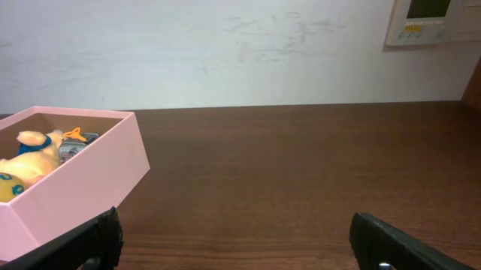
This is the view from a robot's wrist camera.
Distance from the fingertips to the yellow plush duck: 0.364 m.
